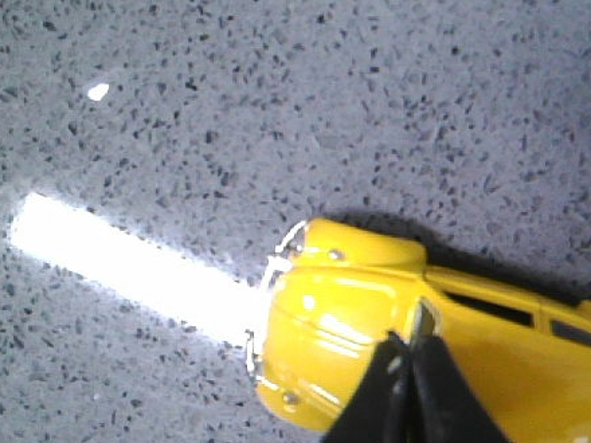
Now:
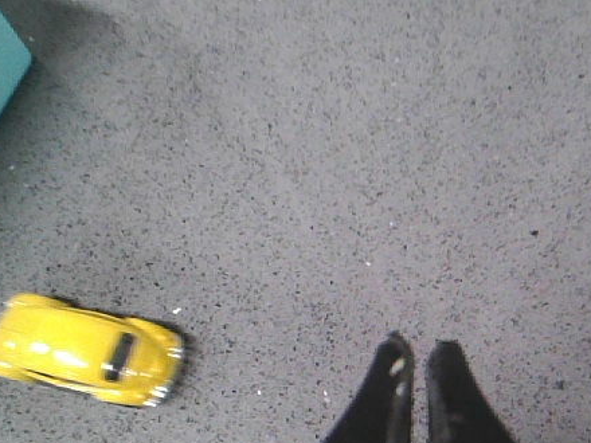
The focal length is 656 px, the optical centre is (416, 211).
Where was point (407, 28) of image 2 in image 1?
out of view
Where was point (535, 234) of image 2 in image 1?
out of view
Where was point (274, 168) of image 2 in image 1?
out of view
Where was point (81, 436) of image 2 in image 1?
out of view
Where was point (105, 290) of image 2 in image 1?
out of view
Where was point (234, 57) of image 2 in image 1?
out of view
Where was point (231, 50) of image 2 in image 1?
out of view
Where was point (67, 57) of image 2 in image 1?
out of view
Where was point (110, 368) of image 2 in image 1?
out of view
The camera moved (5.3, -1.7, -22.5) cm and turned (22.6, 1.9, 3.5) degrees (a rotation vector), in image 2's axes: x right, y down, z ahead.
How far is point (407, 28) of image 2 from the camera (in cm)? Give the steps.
In image 1: out of view, so can't triangulate
Depth by eye ≈ 46.8 cm
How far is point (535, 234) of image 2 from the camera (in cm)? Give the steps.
In image 1: out of view, so can't triangulate
Depth by eye ≈ 40.6 cm
